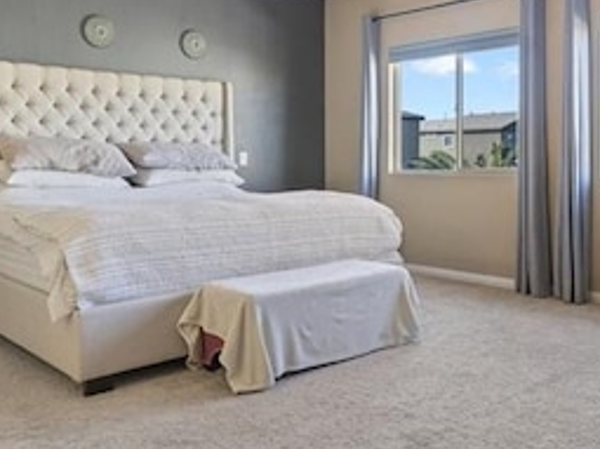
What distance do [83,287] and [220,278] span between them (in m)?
0.67

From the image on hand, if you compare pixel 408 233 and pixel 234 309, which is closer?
pixel 234 309

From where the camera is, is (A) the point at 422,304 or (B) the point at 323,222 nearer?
(B) the point at 323,222

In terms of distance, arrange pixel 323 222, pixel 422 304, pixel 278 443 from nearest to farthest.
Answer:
1. pixel 278 443
2. pixel 323 222
3. pixel 422 304

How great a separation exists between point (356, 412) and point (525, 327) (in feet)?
5.30

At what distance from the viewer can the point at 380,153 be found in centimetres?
616

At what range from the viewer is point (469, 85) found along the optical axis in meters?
5.54

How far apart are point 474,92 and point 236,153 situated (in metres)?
2.16

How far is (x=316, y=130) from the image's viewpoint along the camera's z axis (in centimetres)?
664

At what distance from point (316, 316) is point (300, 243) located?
59cm

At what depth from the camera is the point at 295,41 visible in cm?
638

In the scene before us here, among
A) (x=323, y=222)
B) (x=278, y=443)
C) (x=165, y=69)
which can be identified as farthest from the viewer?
(x=165, y=69)

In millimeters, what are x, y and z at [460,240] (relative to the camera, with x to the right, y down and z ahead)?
(1382, 131, 5558)

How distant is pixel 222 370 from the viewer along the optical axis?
3329 mm

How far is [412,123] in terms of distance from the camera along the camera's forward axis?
6097 millimetres

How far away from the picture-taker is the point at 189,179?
5.07 m

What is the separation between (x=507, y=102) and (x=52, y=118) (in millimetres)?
3419

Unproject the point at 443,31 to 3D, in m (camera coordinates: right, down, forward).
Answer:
(1.25, -1.67, 5.51)

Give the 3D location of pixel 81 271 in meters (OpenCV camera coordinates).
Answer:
(-0.91, 0.19, 3.04)

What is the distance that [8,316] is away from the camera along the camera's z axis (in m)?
3.81

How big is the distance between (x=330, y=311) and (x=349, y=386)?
41 centimetres

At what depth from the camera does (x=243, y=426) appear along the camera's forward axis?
268 cm
